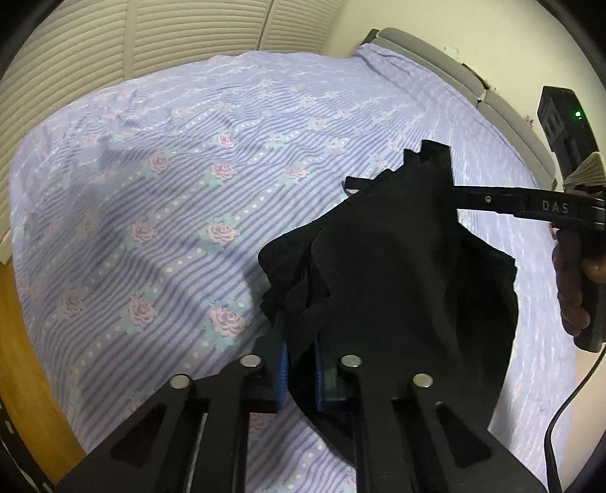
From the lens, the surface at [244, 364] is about 0.073 metres away.
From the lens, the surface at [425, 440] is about 0.041 metres away.
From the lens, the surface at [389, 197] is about 0.165 metres away.
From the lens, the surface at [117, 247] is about 0.132 metres away.
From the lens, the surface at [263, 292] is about 0.155 metres away.
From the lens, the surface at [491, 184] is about 0.443 metres away.
